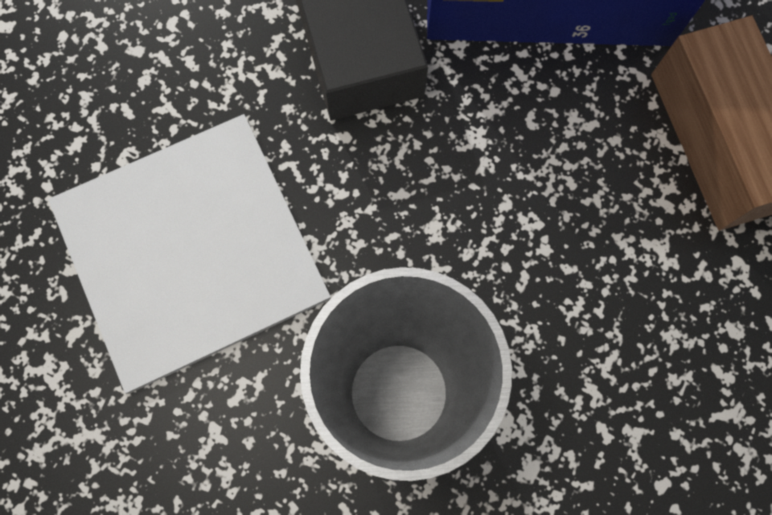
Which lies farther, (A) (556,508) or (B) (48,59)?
(B) (48,59)

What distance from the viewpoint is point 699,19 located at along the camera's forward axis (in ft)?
1.322

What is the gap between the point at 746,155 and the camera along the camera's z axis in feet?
1.129

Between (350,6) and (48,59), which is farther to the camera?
(48,59)

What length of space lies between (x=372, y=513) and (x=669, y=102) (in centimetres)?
24.6

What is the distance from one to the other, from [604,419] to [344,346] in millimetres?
133

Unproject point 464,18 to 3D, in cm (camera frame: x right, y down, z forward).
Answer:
(3.9, -11.8, 37.7)

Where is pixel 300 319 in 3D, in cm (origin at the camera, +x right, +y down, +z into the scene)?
(-4.0, 2.9, 36.3)

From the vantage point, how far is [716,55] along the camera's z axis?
0.356m

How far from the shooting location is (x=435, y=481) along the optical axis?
0.345 metres

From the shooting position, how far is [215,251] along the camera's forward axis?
0.365 metres

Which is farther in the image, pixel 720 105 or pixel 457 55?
pixel 457 55

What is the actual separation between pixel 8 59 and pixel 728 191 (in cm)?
36.2

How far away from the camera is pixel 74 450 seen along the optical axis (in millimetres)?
348

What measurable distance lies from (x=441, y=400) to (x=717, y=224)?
6.31 inches

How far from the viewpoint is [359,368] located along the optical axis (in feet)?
1.159

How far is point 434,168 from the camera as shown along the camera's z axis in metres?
0.382
